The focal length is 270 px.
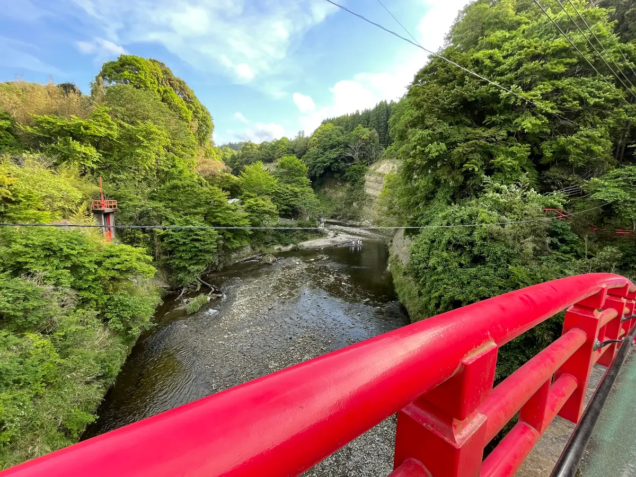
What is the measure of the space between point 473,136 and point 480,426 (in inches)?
412

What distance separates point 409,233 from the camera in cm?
1230

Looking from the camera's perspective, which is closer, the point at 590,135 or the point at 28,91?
the point at 590,135

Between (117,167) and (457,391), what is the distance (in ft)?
54.8

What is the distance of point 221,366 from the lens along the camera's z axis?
7.32 meters

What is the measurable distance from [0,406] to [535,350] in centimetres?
806

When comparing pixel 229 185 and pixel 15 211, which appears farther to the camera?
pixel 229 185

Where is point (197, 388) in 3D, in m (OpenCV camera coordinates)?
(-2.95, 3.68, 6.54)

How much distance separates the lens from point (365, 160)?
125 feet

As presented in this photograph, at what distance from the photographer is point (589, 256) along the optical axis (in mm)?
6473

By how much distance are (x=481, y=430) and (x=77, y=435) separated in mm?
6998

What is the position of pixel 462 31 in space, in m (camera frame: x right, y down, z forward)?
(6.67, -9.53, 12.27)

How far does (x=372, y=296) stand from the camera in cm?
1181

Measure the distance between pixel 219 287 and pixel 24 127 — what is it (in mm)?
9696

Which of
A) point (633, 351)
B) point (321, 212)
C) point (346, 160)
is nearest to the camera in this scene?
point (633, 351)

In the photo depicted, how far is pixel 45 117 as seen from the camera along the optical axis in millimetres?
10289

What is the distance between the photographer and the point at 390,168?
1248 inches

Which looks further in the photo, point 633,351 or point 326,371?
point 633,351

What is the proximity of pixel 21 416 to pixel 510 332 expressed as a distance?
20.2 ft

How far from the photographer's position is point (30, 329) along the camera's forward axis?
486cm

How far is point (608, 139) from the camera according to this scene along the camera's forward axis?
8.57 metres

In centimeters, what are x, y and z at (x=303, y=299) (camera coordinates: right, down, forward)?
(-61, 265, 1155)

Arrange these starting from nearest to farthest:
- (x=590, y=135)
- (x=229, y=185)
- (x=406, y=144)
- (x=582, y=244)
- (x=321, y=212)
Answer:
(x=582, y=244) → (x=590, y=135) → (x=406, y=144) → (x=229, y=185) → (x=321, y=212)
